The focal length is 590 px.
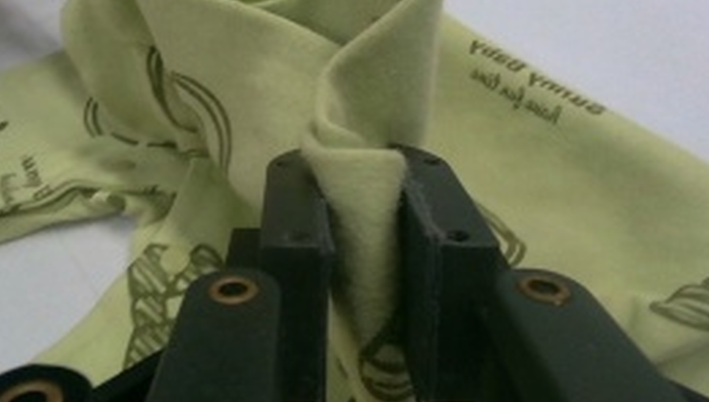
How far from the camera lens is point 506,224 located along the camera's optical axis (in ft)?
0.592

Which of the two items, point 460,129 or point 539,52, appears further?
point 539,52

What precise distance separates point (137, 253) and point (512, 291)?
0.140 metres

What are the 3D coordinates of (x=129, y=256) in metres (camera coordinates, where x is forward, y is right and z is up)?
(0.185, -0.073, -0.018)

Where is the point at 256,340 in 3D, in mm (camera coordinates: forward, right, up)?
(61, -10, -14)

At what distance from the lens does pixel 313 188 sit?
9.2cm

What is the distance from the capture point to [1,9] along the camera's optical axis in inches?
11.61

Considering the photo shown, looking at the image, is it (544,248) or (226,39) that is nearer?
(226,39)

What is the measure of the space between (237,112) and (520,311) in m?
0.083

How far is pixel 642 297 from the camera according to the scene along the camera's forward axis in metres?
0.159

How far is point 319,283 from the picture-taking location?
7.5cm

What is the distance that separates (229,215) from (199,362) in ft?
0.393

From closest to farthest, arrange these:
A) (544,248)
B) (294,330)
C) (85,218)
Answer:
(294,330), (544,248), (85,218)

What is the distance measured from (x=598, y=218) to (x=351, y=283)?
0.378 feet

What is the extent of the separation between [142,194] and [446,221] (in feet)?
0.463

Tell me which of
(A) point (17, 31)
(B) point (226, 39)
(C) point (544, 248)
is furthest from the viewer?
(A) point (17, 31)

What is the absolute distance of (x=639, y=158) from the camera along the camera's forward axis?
0.180 meters

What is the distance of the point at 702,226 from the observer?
174mm

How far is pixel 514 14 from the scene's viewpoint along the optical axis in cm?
25.8

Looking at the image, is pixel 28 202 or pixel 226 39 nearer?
pixel 226 39

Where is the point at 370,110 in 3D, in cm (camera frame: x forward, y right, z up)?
(10.1, 0.3, 1.6)

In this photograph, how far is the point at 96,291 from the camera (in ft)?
0.590

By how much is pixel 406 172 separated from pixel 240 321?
39mm
